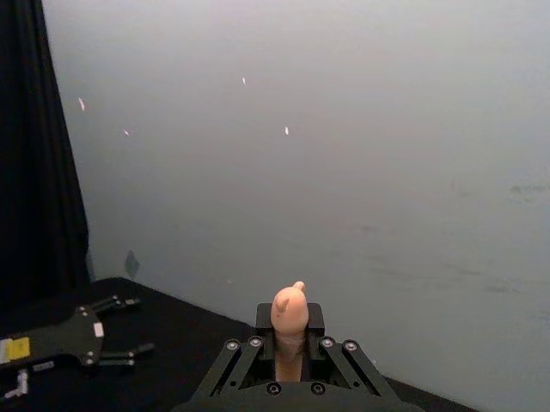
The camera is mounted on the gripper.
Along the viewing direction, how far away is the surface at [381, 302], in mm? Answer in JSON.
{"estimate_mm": 485}
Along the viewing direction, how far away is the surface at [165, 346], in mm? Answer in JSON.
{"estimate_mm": 589}
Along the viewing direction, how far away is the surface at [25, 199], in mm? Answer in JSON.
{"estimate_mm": 903}
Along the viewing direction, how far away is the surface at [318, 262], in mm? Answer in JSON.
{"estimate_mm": 536}
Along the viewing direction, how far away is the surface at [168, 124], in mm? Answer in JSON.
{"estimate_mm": 681}
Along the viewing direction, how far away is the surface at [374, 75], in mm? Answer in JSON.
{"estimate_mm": 434}
